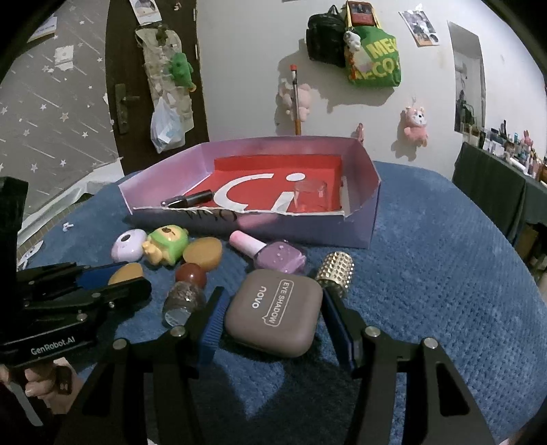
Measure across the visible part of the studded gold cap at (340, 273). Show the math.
Actual span ≈ 2.4 cm
Endpoints: (321, 264), (351, 279)
Apparent span = sqrt((351 - 321)^2 + (279 - 264)^2) = 34 px
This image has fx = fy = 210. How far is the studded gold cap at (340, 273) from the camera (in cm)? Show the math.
Depth = focal length * actual span / apparent span = 210 * 2.4 / 34 = 14.8 cm
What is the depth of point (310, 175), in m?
0.34
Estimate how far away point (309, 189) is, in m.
0.23
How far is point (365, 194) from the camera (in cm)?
21.2
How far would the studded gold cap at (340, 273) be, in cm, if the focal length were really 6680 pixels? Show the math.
Depth = focal length * actual span / apparent span = 6680 * 2.4 / 34 = 471.5 cm
